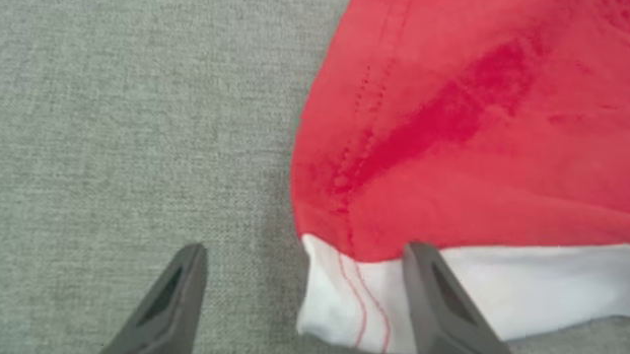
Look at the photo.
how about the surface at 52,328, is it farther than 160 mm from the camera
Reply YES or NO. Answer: NO
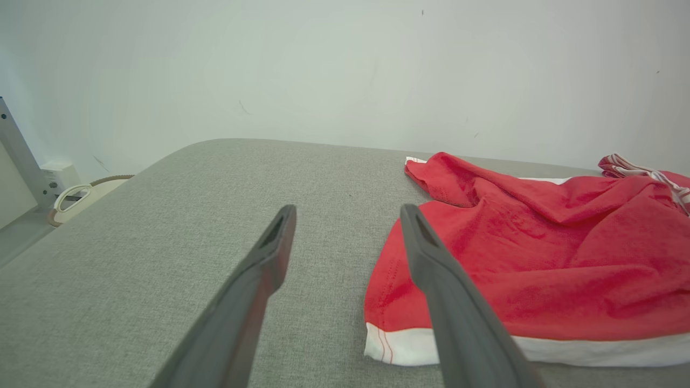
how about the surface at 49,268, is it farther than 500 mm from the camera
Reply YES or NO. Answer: NO
